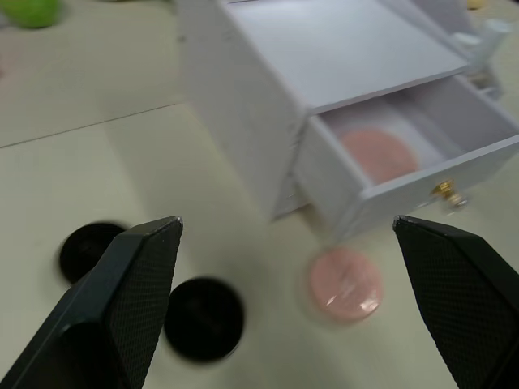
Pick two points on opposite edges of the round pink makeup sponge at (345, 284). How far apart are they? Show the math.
Physical size ~ 5.4 cm
Opposite edges: (318, 257), (372, 312)
Size in the image = sqrt((372 - 318)**2 + (312 - 257)**2) = 77 px
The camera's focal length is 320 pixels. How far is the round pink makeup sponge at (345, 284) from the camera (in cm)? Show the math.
Depth = focal length * physical size / size in the image = 320 * 5.4 / 77 = 22.4 cm
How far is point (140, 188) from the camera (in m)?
0.281
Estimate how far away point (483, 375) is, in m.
0.063
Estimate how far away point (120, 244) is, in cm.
7.2
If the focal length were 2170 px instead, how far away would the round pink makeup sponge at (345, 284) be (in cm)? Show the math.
Depth = focal length * physical size / size in the image = 2170 * 5.4 / 77 = 152.2 cm
